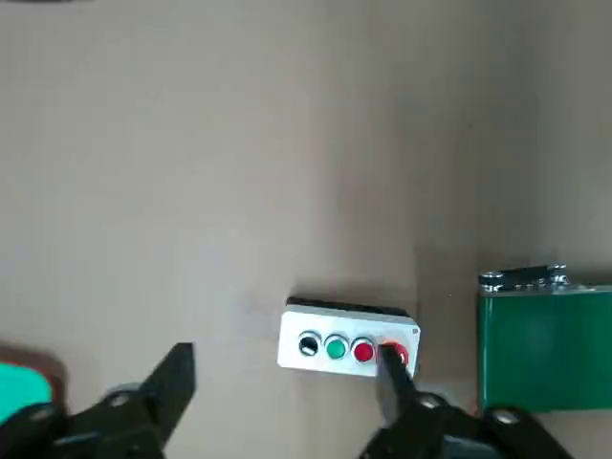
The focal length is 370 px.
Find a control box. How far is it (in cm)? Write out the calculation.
Pixel: (350, 344)
Edges: (279, 331), (419, 346)
Size in the image = sqrt((419 - 279)^2 + (346 - 331)^2) = 141 px
True size: about 17.3 cm
Distance from the camera = focal length * true size / size in the image = 370 * 17.3 / 141 = 45.4 cm
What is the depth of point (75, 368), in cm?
53.0
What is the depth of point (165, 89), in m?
0.491
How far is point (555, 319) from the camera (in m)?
0.455
